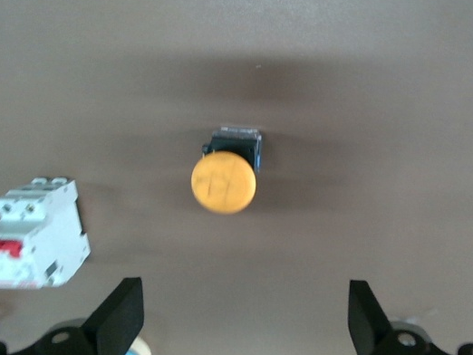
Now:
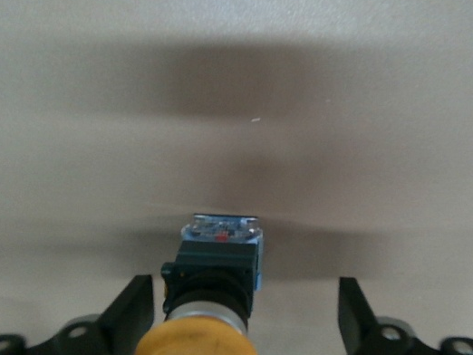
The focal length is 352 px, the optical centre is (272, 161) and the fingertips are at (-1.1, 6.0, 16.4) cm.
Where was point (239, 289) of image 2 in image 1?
[246, 155]
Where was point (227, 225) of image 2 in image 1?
[240, 132]
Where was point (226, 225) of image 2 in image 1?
[239, 132]
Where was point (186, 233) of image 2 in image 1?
[215, 134]
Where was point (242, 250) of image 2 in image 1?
[249, 141]
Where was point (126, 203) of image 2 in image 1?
[178, 119]
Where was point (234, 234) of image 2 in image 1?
[244, 135]
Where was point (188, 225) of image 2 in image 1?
[216, 131]
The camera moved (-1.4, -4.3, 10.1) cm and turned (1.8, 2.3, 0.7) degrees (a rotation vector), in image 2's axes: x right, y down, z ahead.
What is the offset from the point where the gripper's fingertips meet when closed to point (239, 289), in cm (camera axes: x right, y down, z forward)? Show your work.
In image 1: (246, 155)
Lens distortion: small
Corrected for the turn = (246, 155) rotated by (-1.8, -2.3, -0.7) degrees = (232, 166)
Shift in y = 166 − 289 = -123 px
Pixels from centre = 166 − 161 = 5 px
Depth = (focal length × move down − pixels from centre × move ahead) ÷ shift = (352 × (-4.3) − 5 × 10.1) ÷ (-123) = (-1513.6 − 50.5) ÷ (-123) = -1564.1 ÷ (-123) = 12.7 cm
Right of the camera = (x − centre x) × depth ÷ focal length = (239 − 272) × 12.7 ÷ 352 = -1.2 cm
Down from the camera = (y − centre y) × depth ÷ focal length = (289 − 161) × 12.7 ÷ 352 = 4.6 cm
From the fingertips = (right, down, depth) − fingertips = (-1.2, 4.6, 12.7) − (-1.1, 6.0, 16.4) = (-0.1, -1.4, -3.7) cm
If I closed now, would that point be between the fingertips? maybe
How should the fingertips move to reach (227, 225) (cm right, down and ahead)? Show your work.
In image 1: (240, 132)
Lens distortion: small
Corrected for the turn = (240, 132) rotated by (-1.8, -2.3, -0.7) degrees = (225, 143)
Shift in y = 143 − 225 = -82 px
Pixels from centre = 143 − 161 = -18 px
Depth = (focal length × move down − pixels from centre × move ahead) ÷ shift = (352 × (-4.3) − (-18) × 10.1) ÷ (-82) = (-1513.6 − (-181.8)) ÷ (-82) = -1331.8 ÷ (-82) = 16.2 cm
Right of the camera = (x − centre x) × depth ÷ focal length = (227 − 272) × 16.2 ÷ 352 = -2.1 cm
Down from the camera = (y − centre y) × depth ÷ focal length = (225 − 161) × 16.2 ÷ 352 = 2.9 cm
From the fingertips = (right, down, depth) − fingertips = (-2.1, 2.9, 16.2) − (-1.1, 6.0, 16.4) = (-1.0, -3.1, -0.2) cm
If I closed now, would that point be between the fingertips? no
